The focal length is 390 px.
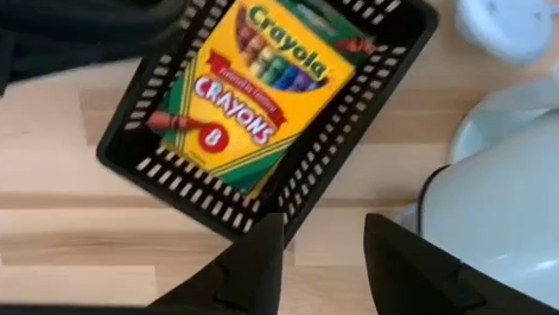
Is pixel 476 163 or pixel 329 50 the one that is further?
pixel 329 50

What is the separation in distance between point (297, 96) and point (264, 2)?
52 millimetres

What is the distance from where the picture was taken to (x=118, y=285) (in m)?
0.28

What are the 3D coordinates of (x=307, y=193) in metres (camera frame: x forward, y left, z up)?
(0.210, -0.016, -0.019)

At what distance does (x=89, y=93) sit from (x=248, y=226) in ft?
0.44

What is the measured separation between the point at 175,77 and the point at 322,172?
9.6 centimetres

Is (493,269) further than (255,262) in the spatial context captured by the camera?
Yes

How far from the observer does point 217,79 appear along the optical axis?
211 millimetres

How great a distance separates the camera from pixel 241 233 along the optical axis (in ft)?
0.71

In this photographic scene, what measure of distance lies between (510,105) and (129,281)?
10.65 inches

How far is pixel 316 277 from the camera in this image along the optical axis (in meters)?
0.27

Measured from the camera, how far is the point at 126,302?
285mm

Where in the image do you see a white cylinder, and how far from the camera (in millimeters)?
(494,0), 196 millimeters

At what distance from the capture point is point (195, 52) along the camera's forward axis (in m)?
0.21

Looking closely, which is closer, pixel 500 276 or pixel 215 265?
pixel 215 265

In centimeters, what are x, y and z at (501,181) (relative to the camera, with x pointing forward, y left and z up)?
(15.5, -9.1, -1.0)

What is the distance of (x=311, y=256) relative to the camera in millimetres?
271

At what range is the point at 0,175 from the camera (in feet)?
0.87
